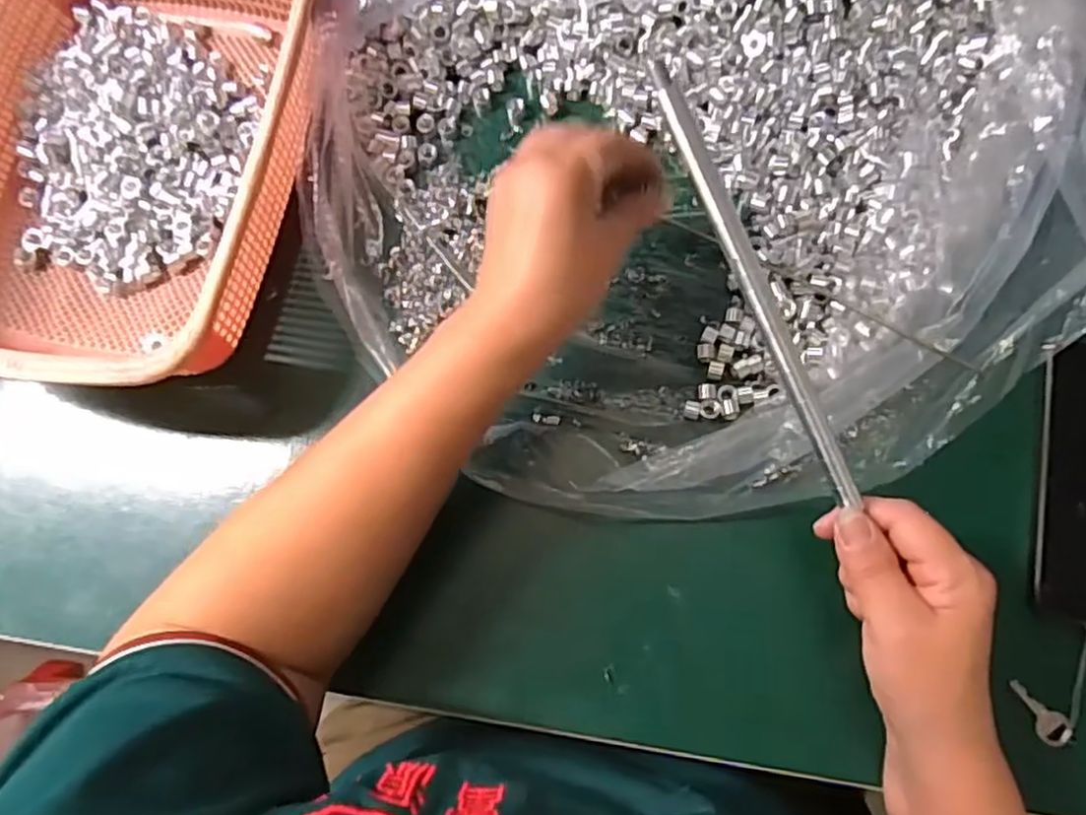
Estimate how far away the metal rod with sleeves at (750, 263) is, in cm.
30.5
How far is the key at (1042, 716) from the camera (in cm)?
37.6
